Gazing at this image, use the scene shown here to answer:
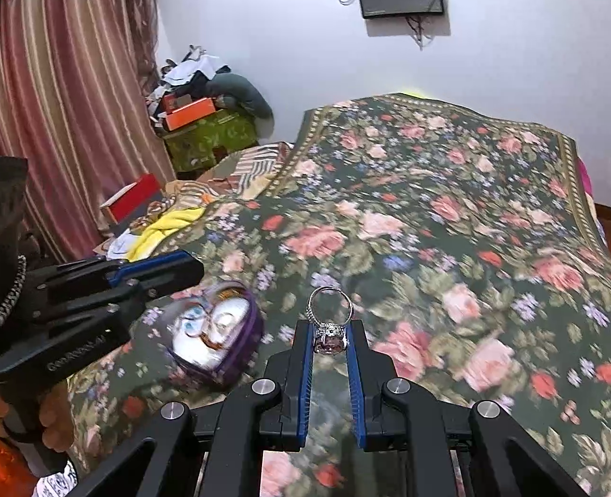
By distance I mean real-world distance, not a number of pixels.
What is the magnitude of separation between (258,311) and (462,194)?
0.380 m

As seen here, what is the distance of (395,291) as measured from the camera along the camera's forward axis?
24.9 centimetres

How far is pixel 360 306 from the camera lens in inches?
10.02

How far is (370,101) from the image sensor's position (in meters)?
0.730

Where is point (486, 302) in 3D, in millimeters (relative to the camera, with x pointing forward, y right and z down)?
(211, 152, 45)

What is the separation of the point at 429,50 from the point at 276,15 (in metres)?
0.863

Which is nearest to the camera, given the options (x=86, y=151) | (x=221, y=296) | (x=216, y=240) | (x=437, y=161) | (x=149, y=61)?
(x=221, y=296)

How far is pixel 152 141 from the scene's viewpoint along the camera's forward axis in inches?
64.00

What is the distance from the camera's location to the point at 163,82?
1469 millimetres

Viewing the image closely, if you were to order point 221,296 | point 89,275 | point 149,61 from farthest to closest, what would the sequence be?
point 149,61
point 221,296
point 89,275

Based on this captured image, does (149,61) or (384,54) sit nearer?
(384,54)

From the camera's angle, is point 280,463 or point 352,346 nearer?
point 352,346

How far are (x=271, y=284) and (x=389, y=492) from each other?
227mm

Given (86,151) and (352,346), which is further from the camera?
(86,151)

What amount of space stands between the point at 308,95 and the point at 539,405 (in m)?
1.739

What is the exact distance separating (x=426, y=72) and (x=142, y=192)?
4.736 ft

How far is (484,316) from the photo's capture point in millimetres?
203

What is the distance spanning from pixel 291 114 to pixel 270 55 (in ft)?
1.328

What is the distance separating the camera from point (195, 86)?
4.582ft

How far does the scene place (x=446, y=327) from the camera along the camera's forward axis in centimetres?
21.2

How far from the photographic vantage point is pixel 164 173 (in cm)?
173.6

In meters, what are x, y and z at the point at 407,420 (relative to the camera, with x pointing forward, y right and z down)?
(0.062, 0.026, 0.044)

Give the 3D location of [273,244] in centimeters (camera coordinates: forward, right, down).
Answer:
(33.7, -3.7, -0.4)
